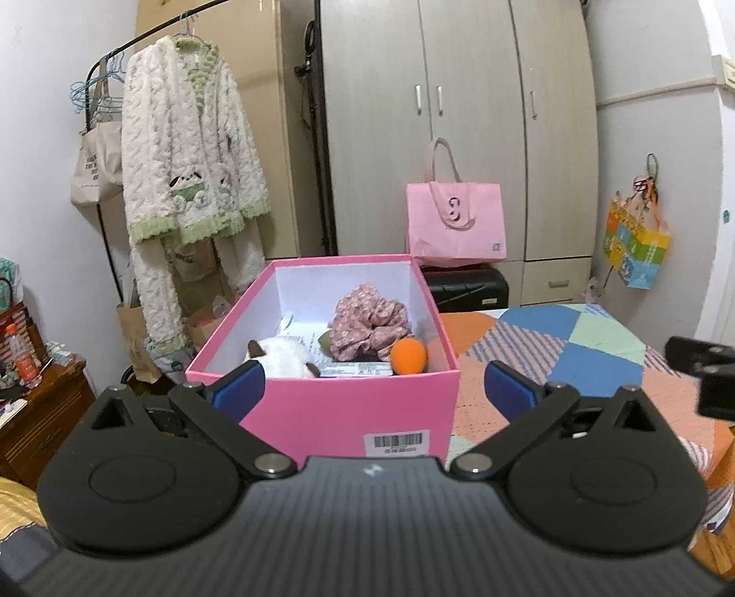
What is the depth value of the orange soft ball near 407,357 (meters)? 0.352 meters
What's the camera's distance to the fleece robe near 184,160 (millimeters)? 786 millimeters
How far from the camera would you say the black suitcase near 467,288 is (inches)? 39.1 inches
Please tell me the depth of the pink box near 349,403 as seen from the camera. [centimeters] 22.4 centimeters
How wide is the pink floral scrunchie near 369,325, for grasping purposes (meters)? 0.094 meters
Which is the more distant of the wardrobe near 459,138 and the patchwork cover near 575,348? The wardrobe
